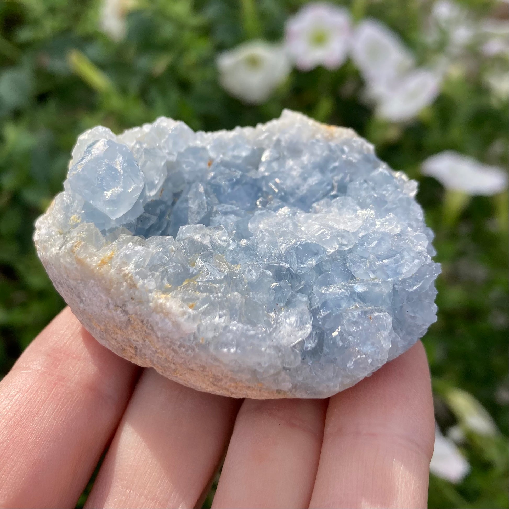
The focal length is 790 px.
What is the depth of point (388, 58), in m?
0.516
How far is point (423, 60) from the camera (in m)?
0.554
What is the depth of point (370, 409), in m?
0.350
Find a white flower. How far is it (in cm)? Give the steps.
Position in the image: (253, 70)
Endpoints: (219, 80), (288, 61)
Size in the image = √((288 − 219)² + (80 − 61)²) = 72 px
True size ≈ 4.5 cm
Distance from the camera = focal length × true size / size in the image = 790 × 4.5 / 72 = 49.4 cm
